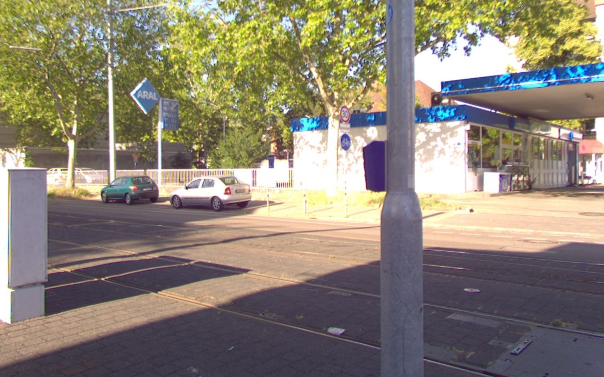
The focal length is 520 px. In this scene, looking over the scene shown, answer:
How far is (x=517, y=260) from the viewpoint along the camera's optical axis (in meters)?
8.09

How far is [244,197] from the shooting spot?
21.4 m

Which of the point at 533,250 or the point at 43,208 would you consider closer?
the point at 43,208

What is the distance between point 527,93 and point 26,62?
1044 inches

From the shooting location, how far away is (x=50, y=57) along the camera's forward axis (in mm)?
27934

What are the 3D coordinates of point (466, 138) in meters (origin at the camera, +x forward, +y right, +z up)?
(23.45, 7.25, 2.18)

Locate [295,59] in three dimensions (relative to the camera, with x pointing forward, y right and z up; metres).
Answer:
(22.90, -0.33, 5.64)

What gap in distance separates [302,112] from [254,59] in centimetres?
4557

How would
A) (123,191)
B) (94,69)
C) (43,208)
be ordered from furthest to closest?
(94,69)
(123,191)
(43,208)

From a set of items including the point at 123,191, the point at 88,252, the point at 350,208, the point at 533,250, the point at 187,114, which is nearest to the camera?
the point at 88,252

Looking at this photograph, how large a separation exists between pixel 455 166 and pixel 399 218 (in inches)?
300

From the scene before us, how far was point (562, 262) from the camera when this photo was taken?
7.85 metres

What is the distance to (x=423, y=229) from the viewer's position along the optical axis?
14574 millimetres

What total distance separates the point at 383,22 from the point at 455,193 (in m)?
22.6

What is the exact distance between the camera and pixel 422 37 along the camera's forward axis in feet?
6.30

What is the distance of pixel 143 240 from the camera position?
33.5ft

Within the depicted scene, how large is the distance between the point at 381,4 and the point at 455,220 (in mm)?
15323

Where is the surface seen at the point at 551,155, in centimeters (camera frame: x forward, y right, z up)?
(3583, 1661, 218)

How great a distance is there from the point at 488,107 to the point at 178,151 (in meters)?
37.9

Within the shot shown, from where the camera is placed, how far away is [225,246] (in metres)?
9.55

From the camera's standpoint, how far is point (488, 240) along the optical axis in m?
11.3

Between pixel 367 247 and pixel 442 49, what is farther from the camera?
pixel 442 49

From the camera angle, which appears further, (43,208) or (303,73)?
(303,73)
